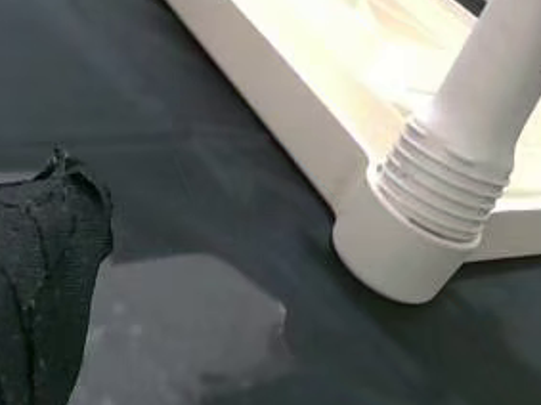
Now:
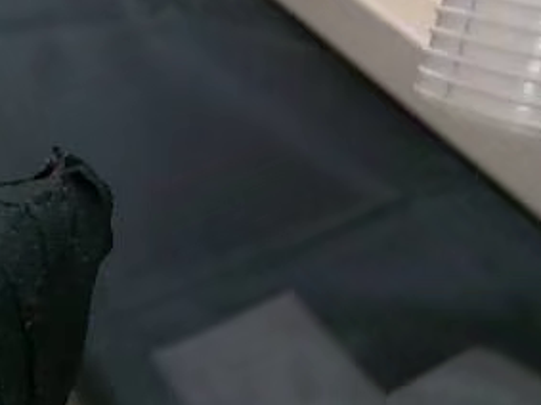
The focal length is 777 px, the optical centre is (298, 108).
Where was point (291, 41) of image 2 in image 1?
out of view
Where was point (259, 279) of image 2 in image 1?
[28, 153]
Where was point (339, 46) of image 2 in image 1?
[172, 7]
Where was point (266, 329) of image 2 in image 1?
hidden
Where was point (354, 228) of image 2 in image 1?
[132, 141]
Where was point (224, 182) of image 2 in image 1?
[23, 73]
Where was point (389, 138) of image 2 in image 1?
[191, 87]
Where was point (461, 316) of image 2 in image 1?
[204, 229]
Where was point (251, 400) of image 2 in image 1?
out of view
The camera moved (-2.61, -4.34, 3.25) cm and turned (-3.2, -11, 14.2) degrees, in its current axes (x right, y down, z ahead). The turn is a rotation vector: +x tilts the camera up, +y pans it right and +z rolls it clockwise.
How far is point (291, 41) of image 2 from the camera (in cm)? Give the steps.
In image 1: out of view, so can't triangulate
Depth ≈ 45.0 cm
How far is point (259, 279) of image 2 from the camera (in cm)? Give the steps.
In image 1: (28, 153)
Lens distortion: small
Corrected for the turn = (28, 153) rotated by (3.2, 11, -14.2) degrees = (199, 153)
Parallax in y = 153 - 279 = -126 px
Pixels from centre = 153 - 108 = 45 px
Depth = (focal length × move down - pixels from centre × move ahead) / parallax = (777 × (-4.34) - 45 × 3.25) / (-126) = (-3372.18 - 146.25) / (-126) = -3518.43 / (-126) = 27.9 cm
